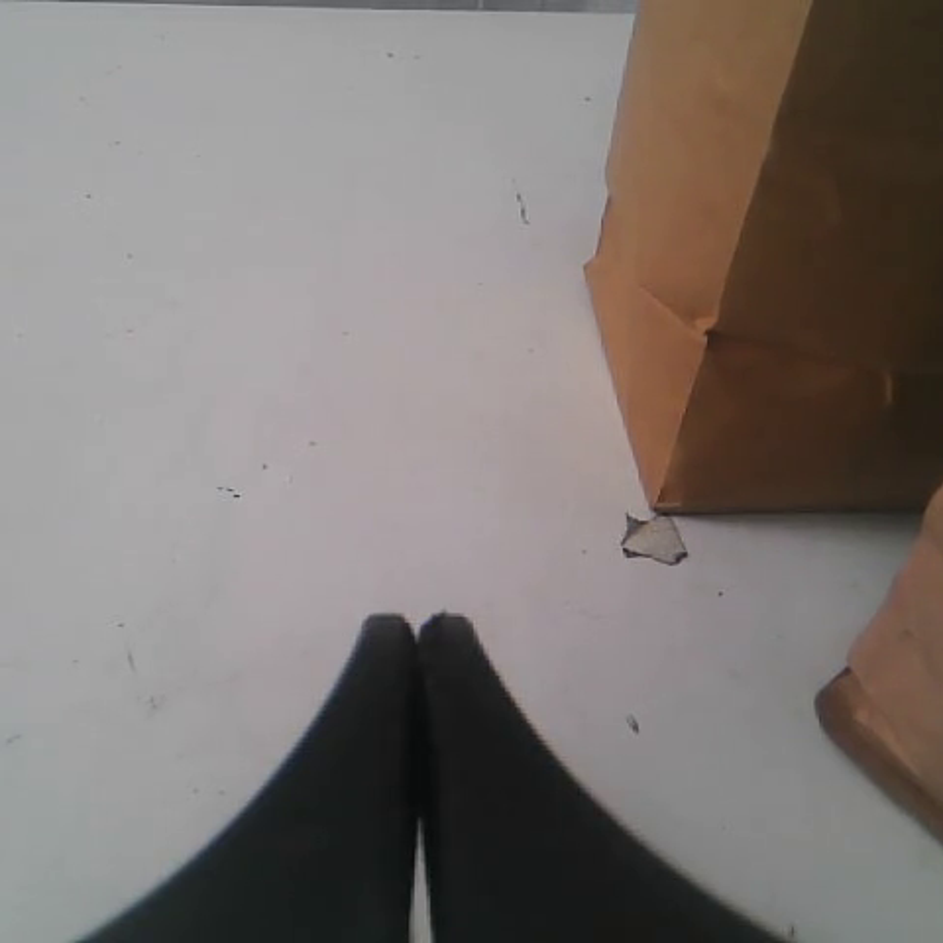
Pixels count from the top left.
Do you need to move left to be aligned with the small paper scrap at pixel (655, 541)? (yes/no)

No

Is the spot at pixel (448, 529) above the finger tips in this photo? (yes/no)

Yes

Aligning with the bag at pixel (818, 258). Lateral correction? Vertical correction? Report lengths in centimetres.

Right 10.7 centimetres and up 2.4 centimetres

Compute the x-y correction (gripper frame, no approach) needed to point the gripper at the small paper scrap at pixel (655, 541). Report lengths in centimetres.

Right 8.0 centimetres and down 7.2 centimetres

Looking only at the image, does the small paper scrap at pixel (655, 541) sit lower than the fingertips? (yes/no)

No

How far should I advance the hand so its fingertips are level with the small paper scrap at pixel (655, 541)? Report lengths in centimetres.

17.9 centimetres

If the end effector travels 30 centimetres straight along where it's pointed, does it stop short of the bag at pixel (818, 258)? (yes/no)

No

